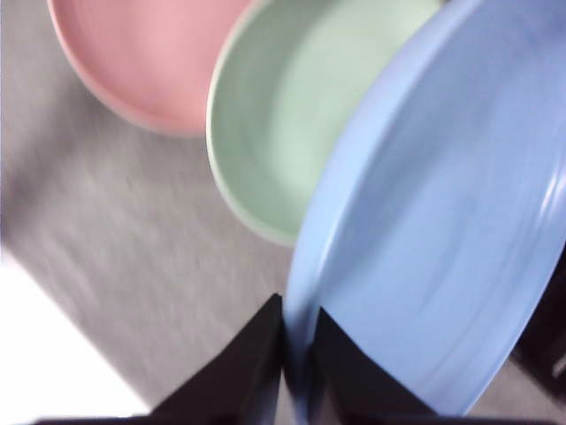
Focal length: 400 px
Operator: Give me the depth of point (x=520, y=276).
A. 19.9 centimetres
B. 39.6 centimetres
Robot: A.
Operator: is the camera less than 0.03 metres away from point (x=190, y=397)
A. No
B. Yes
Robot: A.
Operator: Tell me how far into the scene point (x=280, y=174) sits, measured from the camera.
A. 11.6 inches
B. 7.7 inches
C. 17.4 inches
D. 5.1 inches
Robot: A.
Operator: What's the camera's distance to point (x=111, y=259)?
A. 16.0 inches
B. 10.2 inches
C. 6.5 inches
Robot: A.
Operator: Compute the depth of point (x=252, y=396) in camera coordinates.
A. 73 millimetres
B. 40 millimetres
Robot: A.
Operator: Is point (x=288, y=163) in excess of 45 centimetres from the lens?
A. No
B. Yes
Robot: A.
